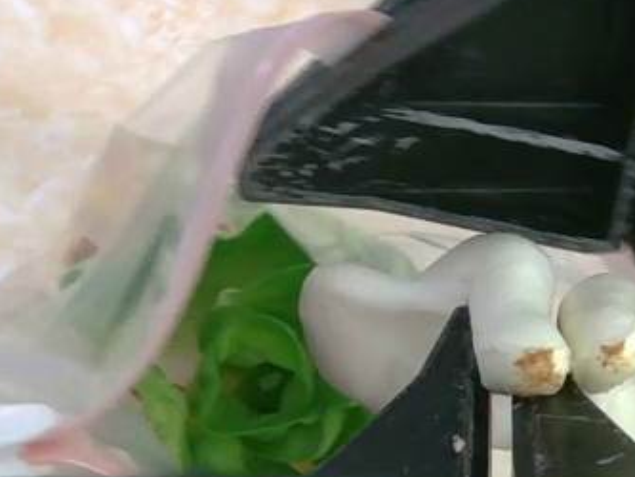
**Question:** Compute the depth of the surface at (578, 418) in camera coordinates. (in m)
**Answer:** Looks like 0.090m.

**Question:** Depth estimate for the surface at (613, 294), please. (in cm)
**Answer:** Its depth is about 11.4cm.

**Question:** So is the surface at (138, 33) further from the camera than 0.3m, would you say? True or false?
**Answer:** True

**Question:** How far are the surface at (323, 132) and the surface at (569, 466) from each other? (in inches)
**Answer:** I'd say 4.0in.

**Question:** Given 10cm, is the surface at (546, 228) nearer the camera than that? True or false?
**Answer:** False

